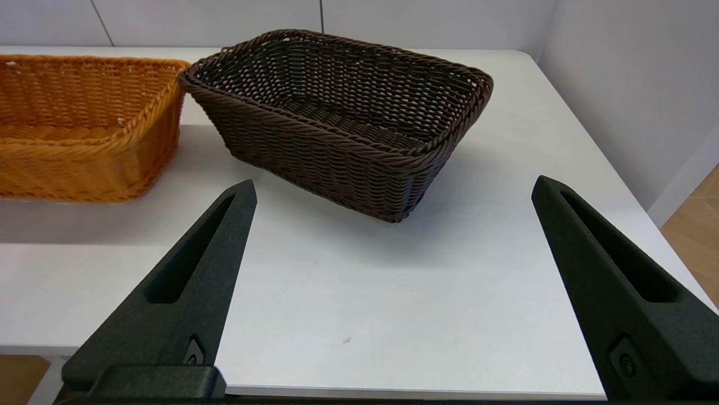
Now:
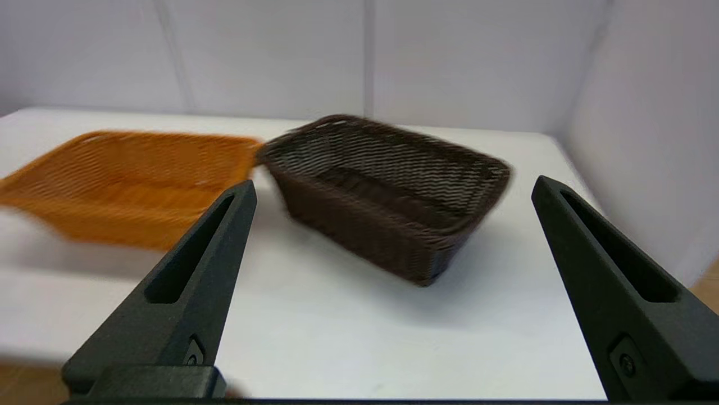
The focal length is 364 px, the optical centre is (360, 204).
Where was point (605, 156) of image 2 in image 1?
[586, 71]
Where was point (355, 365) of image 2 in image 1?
[316, 318]
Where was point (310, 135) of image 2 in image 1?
[250, 55]
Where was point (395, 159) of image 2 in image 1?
[355, 80]
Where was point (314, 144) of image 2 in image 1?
[258, 67]
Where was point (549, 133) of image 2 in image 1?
[525, 49]
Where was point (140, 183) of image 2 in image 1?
[44, 124]
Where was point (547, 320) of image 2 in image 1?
[534, 250]
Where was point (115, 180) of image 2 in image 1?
[7, 121]
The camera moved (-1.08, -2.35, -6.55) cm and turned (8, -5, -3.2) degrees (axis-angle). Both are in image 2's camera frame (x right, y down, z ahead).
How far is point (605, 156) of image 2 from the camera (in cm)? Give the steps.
In image 1: (586, 71)
Lens distortion: small
Corrected for the turn = (586, 71) rotated by (-8, 5, 3.2) degrees = (629, 134)
Disparity in x = 629 - 605 = 24 px
Pixels from centre = 629 - 360 = 269 px
Depth = (focal length * move right - pixels from centre * move ahead) / disparity = (364 * (-1.08) - 269 * (-6.55)) / 24 = (-393.12 - (-1761.95)) / 24 = 1368.83 / 24 = 57.0 cm
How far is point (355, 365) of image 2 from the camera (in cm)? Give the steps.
In image 1: (316, 318)
Lens distortion: small
Corrected for the turn = (316, 318) rotated by (-8, 5, 3.2) degrees = (338, 374)
Disparity in x = 338 - 355 = -17 px
Pixels from centre = 338 - 360 = -22 px
Depth = (focal length * move right - pixels from centre * move ahead) / disparity = (364 * (-1.08) - (-22) * (-6.55)) / (-17) = (-393.12 - 144.1) / (-17) = -537.22 / (-17) = 31.6 cm
